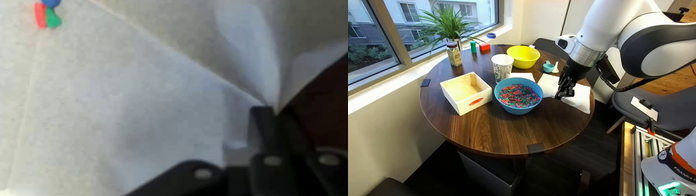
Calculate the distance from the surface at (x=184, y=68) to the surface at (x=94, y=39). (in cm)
4 centimeters
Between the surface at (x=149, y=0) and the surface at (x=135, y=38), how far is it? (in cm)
2 centimeters
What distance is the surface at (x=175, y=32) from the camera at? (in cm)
20 centimeters
